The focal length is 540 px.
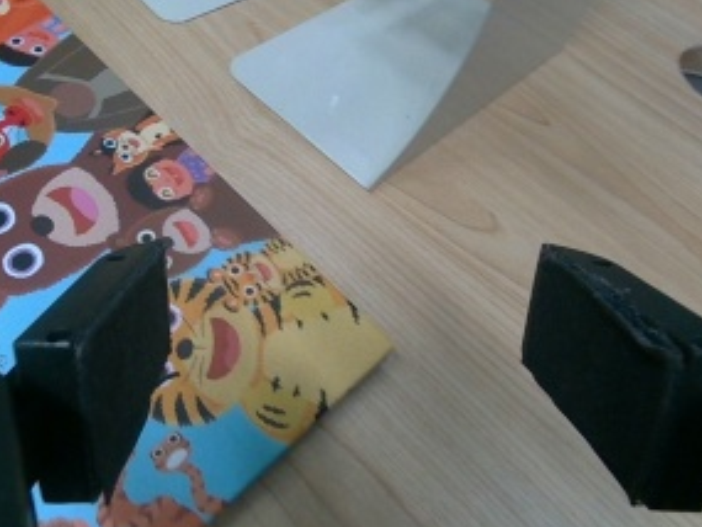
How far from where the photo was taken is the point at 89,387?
0.214ft

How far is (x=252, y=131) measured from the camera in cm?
20.0

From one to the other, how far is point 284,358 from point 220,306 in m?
0.024

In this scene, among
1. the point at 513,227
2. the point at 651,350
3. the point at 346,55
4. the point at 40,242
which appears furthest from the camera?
the point at 346,55

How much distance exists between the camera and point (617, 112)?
245 millimetres

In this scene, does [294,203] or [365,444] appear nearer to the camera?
[365,444]

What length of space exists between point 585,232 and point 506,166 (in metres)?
0.038

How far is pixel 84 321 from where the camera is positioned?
67 mm

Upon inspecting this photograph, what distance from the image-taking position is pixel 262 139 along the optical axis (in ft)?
0.653

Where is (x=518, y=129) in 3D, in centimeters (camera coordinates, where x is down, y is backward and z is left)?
(-5.6, -22.8, -6.8)

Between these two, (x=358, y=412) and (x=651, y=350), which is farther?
(x=358, y=412)

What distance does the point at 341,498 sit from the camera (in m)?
0.142

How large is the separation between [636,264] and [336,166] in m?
0.113

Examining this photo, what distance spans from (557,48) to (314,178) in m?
0.141

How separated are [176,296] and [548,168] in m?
0.153

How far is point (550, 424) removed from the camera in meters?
0.165

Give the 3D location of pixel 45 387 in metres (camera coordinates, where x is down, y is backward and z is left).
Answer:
(0.016, -0.064, 0.038)

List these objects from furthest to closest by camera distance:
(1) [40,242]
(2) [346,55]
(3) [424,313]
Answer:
(2) [346,55] → (3) [424,313] → (1) [40,242]

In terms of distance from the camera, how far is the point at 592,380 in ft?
0.280

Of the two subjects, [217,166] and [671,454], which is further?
[217,166]

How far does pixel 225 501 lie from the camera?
0.126 m

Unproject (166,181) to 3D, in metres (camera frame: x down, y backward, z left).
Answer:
(-0.027, -0.169, 0.060)

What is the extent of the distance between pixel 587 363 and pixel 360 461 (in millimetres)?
80
